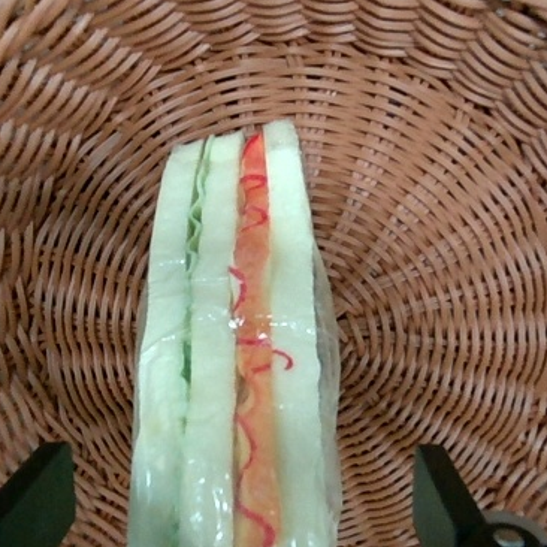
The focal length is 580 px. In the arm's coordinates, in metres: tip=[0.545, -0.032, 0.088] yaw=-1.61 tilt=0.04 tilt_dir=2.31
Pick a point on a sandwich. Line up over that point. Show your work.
Sandwich: pixel (235, 396)
Spot straight below the gripper: (248, 453)
Offset right in the picture ≈ -0.002 m
Offset up in the picture ≈ 0.022 m
Picture right, in the arm's axes = (cos(yaw), sin(yaw)) = (cos(-1.61), sin(-1.61)) = (-0.039, -0.999)
Picture up, in the arm's axes = (-sin(yaw), cos(yaw)) = (0.999, -0.039)
Move = offset right × picture right + offset up × picture up = -0.002 × (-0.039, -0.999) + 0.022 × (0.999, -0.039) = (0.022, 0.001) m
Goal = tip + move = (0.545, -0.032) + (0.022, 0.001) = (0.567, -0.031) m
Distance to move = √(0.022² + 0.001²) = 0.022 m
Lined up before moving (within 0.02 m)? 0.022 ≥ 0.02, so no
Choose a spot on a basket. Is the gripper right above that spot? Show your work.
Basket: pixel (510, 245)
Spot straight below the gripper: (248, 453)
Offset right in the picture ≈ 0.096 m
Offset up in the picture ≈ 0.047 m
Picture right, in the arm's axes = (cos(yaw), sin(yaw)) = (cos(-1.61), sin(-1.61)) = (-0.039, -0.999)
Picture up, in the arm's axes = (-sin(yaw), cos(yaw)) = (0.999, -0.039)
Move = offset right × picture right + offset up × picture up = 0.096 × (-0.039, -0.999) + 0.047 × (0.999, -0.039) = (0.043, -0.098) m
Goal = tip + move = (0.545, -0.032) + (0.043, -0.098) = (0.588, -0.130) m
Distance to move = √(0.043² + (-0.098)²) = 0.107 m
Lined up (within 0.02 m)? 0.107 ≥ 0.02, so no
